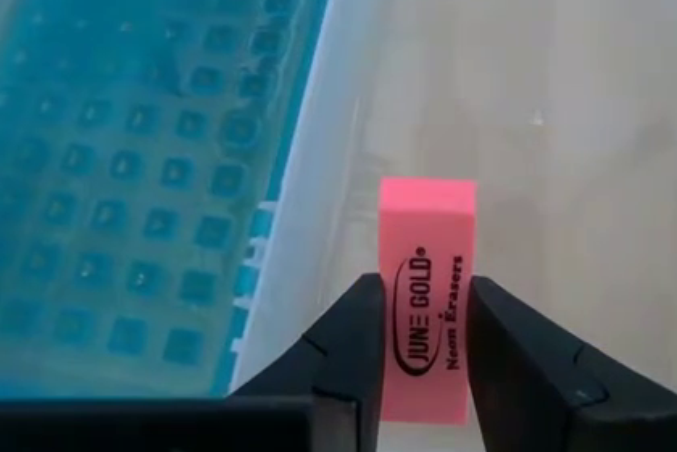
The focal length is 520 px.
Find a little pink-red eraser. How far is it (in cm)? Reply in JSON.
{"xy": [427, 301], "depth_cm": 10.1}
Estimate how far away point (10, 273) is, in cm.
15.5
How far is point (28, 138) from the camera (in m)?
0.17
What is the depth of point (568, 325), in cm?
14.5
